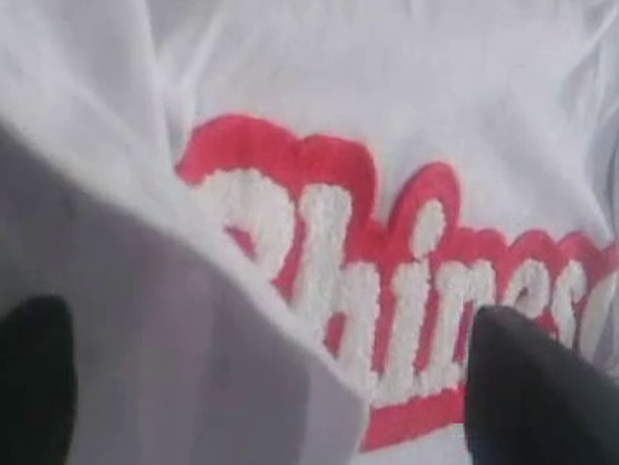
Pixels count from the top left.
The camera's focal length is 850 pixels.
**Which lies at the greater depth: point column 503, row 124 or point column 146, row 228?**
Point column 503, row 124.

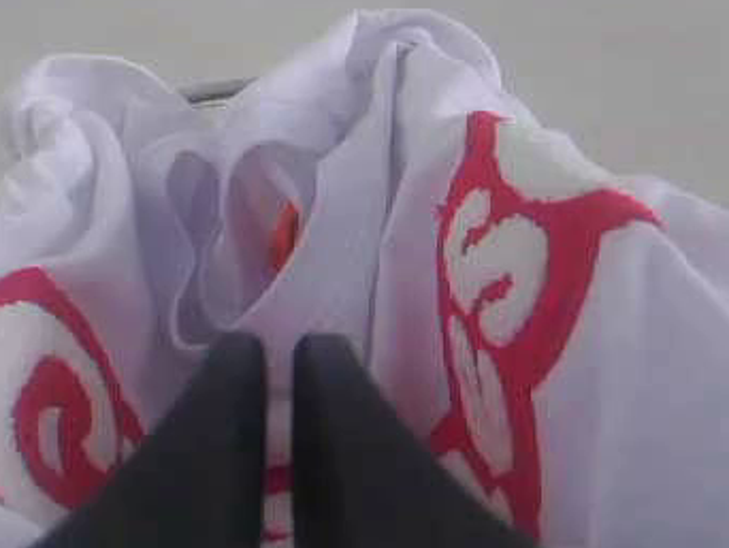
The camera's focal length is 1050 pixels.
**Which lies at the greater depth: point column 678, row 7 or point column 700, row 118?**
Point column 678, row 7.

